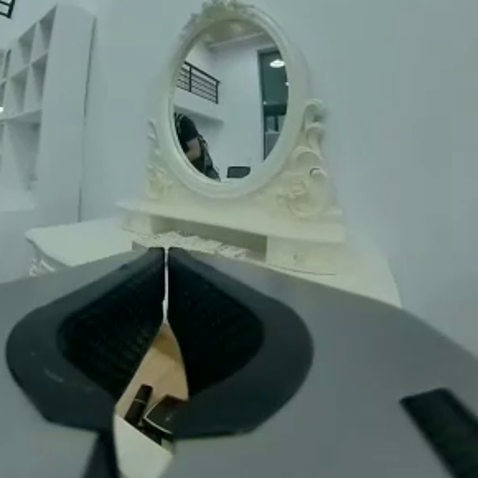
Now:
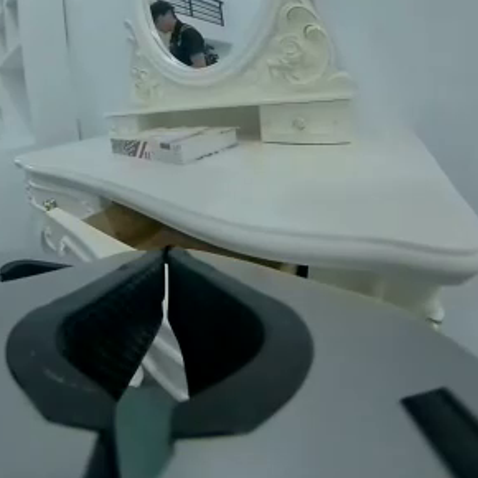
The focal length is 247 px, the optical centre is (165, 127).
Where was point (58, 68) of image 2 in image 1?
[71, 139]
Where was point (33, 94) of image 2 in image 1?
[44, 161]
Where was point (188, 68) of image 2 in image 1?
[203, 177]
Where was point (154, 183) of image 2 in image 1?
hidden
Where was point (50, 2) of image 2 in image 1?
[76, 74]
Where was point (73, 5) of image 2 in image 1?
[97, 83]
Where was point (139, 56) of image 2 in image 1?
[157, 155]
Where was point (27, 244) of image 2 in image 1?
hidden
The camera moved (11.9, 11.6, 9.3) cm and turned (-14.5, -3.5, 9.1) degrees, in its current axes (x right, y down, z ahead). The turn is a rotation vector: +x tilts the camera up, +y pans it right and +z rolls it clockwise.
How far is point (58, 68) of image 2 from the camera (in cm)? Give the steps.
Match in image 1: (71, 139)
Lens distortion: too large to triangulate
Estimated depth: about 121.7 cm
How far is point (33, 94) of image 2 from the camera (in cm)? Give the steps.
Match in image 1: (44, 161)
Lens distortion: too large to triangulate
Estimated depth: about 112.8 cm
